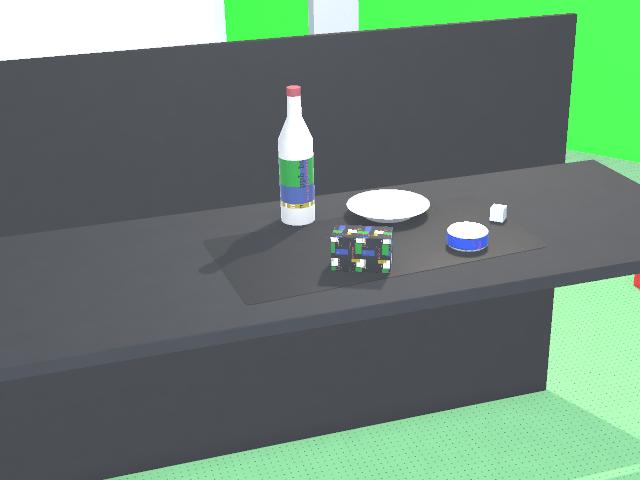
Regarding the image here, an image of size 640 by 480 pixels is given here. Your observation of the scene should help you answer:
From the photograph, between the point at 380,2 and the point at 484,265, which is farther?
the point at 380,2

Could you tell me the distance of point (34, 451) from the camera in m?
2.421

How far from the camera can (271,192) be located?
234.5 centimetres

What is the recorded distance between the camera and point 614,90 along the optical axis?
476.9 cm

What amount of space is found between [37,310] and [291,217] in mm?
595

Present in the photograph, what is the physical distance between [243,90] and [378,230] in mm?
607

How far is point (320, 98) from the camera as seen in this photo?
2.290m

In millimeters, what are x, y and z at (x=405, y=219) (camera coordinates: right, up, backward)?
(188, 45, -2040)

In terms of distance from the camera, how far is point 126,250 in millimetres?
1946

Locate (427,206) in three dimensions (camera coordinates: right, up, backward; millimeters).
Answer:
(240, 75, -2069)

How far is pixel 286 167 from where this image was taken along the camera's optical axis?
1.998m

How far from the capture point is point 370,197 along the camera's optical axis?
2.152 metres

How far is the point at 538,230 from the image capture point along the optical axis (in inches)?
78.31

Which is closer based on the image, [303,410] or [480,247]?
[480,247]

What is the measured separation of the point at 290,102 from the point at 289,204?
0.224 m

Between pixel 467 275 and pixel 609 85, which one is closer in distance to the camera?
pixel 467 275

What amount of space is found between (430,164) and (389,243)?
0.716 m
